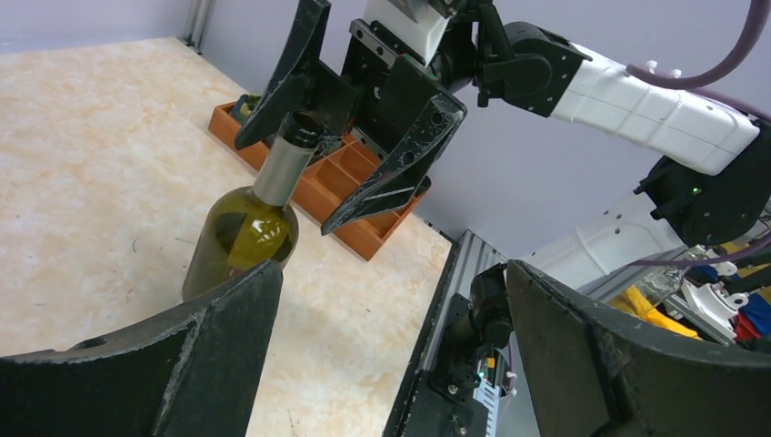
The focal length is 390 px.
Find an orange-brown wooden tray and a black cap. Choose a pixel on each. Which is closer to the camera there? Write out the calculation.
Orange-brown wooden tray: pixel (341, 170), depth: about 68.7 cm
Black cap: pixel (301, 129), depth: about 25.5 cm
Compare the depths: 25.5 < 68.7
Closer to the camera: black cap
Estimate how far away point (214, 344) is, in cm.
9.5
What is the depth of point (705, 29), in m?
0.589
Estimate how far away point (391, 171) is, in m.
0.268
